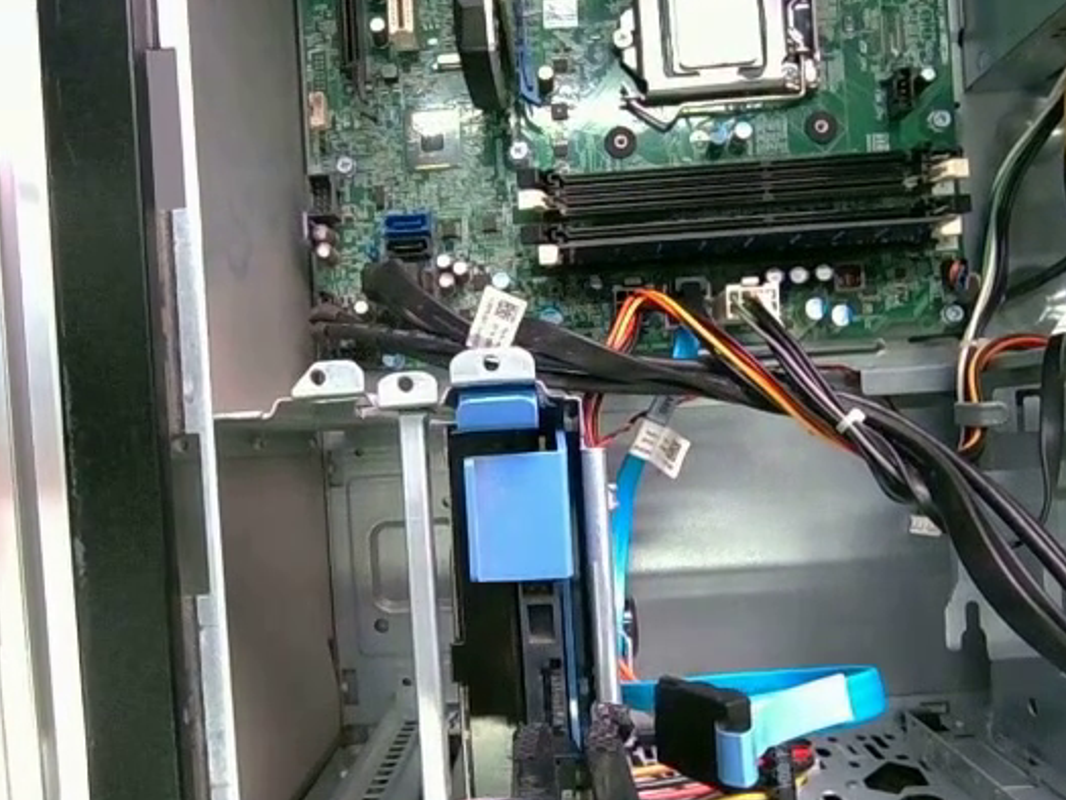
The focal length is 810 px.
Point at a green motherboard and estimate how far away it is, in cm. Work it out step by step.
Position in the image: (399, 139)
Edges: (308, 144), (957, 144)
Span in pixels = 957 - 308 = 649 px
Real span ~ 24.4 cm
Distance = focal length * real span / span in pixels = 810 * 24.4 / 649 = 30.5 cm
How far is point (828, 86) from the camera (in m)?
0.30
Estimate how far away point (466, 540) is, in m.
0.17
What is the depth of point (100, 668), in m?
0.15
